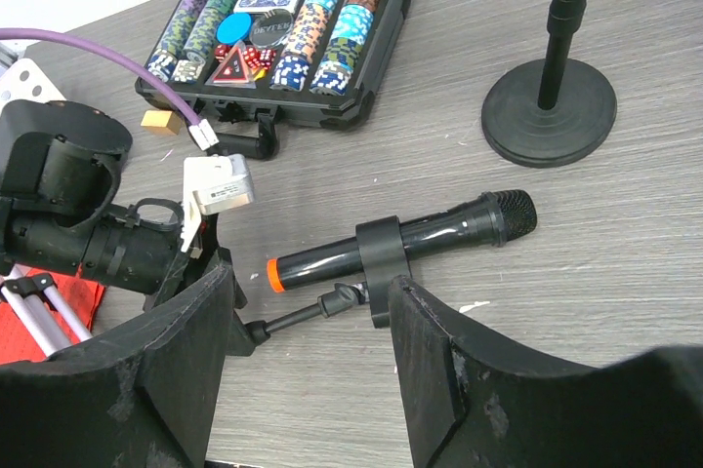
- Figure out whether the black stand seen at (549, 107) lies left or right of the hand. Tell me briefly.
- Right for the black stand seen at (549, 107).
- Along the approach direction, how far must the gripper still advance to reach the glossy black cylindrical microphone (cm)? Tell me briefly.
- Around 15.3 centimeters to go.
- What's the lateral misalignment of the glossy black cylindrical microphone relative to the jaws (cm)? Tell me briefly.
- 14.9 centimeters right, more or less.
